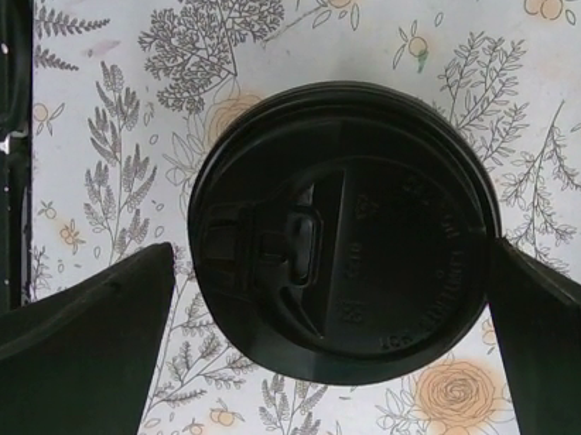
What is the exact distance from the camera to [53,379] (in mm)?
91

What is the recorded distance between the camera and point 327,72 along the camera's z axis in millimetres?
248

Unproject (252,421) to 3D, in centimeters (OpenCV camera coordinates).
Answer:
(-2.1, 11.4, 31.9)

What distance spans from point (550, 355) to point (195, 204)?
95 mm

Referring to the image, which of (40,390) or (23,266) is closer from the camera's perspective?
(40,390)

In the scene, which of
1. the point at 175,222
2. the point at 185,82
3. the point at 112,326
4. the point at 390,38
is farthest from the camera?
the point at 175,222

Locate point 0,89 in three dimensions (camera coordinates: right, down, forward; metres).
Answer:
(-0.142, -0.063, 0.280)

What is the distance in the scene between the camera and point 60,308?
0.335 feet

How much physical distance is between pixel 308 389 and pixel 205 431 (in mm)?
68

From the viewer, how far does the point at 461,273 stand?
146 millimetres

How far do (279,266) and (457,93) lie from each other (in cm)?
13.7

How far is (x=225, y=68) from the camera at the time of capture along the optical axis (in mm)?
255

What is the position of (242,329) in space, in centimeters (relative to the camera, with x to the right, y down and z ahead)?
(-1.3, 3.1, 15.9)

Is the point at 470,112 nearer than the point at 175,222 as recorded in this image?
Yes

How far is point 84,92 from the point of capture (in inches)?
10.66

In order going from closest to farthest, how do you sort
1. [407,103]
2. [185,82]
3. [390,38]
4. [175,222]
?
1. [407,103]
2. [390,38]
3. [185,82]
4. [175,222]

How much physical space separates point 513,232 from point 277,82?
0.433 ft

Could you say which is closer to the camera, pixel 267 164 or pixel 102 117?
pixel 267 164

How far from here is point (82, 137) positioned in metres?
0.279

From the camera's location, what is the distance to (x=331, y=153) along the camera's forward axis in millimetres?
140

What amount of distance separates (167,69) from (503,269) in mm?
187

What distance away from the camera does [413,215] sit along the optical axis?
0.468ft

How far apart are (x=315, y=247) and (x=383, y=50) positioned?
0.422ft
